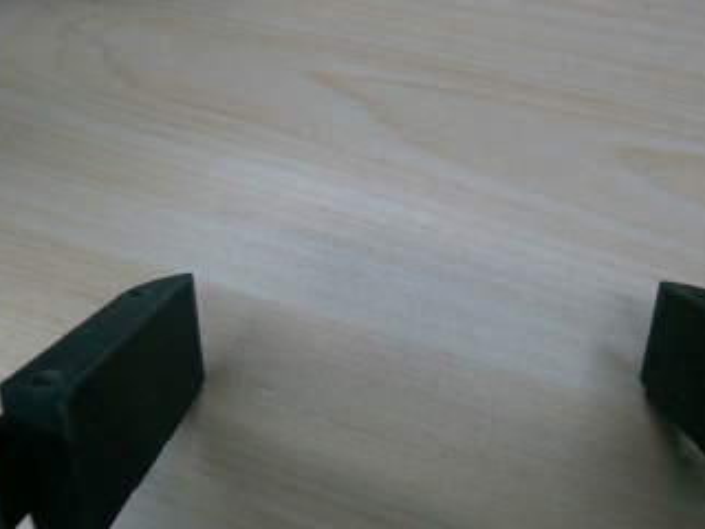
Question: From the camera, how far is the spot at pixel 681,298?
Answer: 6.1 centimetres from the camera.

Question: If I'm looking through this camera, how far away is the spot at pixel 679,300?
Answer: The depth is 6.1 centimetres.

Question: Am I right that the spot at pixel 276,371 is closer to the camera than the spot at pixel 695,122, or not?
Answer: yes

